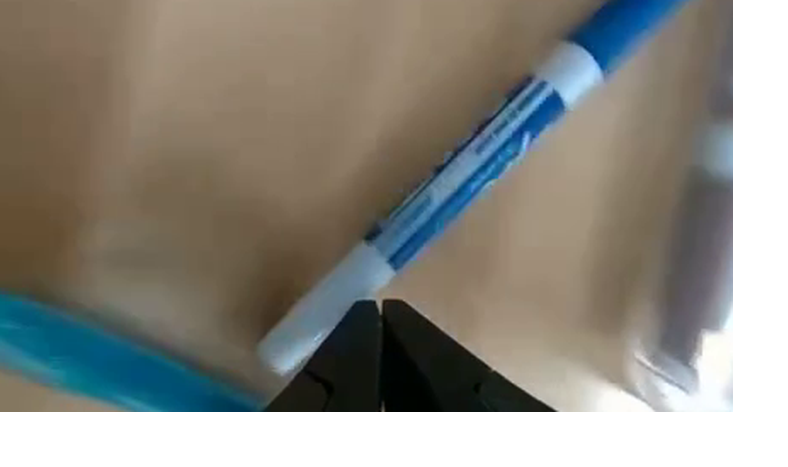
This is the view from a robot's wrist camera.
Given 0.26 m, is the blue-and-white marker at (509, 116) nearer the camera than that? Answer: Yes.
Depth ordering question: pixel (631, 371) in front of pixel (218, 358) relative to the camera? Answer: No.
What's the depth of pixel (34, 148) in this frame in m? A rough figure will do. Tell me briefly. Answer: 0.09 m, roughly.
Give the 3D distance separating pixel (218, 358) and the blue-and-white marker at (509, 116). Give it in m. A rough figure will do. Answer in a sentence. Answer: I get 0.08 m.
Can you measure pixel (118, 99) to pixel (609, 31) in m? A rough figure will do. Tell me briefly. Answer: Roughly 0.10 m in a straight line.
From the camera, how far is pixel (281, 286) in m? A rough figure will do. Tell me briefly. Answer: 0.11 m, roughly.
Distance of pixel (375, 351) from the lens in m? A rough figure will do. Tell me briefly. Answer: 0.08 m from the camera.
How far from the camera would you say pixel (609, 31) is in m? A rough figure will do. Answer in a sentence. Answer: The camera is 0.12 m from pixel (609, 31).
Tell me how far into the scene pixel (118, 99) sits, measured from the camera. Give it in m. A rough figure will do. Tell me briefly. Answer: Maybe 0.09 m.
